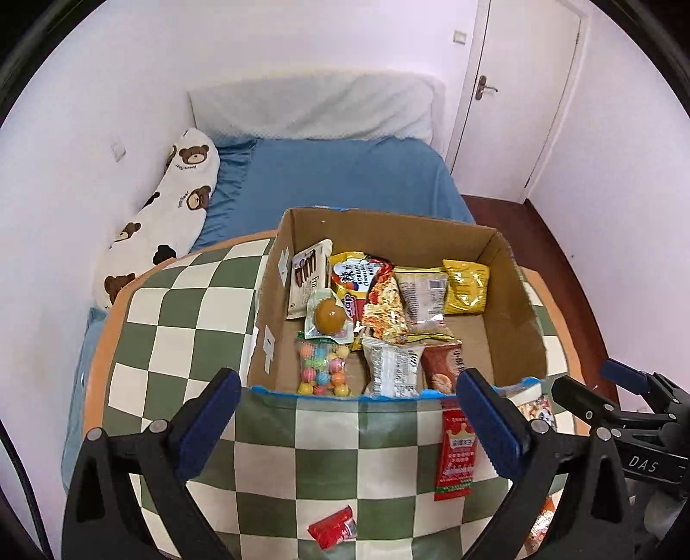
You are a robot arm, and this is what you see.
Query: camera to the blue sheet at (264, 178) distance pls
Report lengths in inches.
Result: Maybe 45.0 inches.
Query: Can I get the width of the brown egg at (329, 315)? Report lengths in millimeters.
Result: About 38 millimeters across.
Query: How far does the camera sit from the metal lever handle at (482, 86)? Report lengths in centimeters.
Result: That's 113.2 centimeters.
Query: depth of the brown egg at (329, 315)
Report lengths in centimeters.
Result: Roughly 31.4 centimeters.
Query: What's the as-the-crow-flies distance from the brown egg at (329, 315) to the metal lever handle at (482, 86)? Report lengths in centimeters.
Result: It comes to 177.7 centimeters.
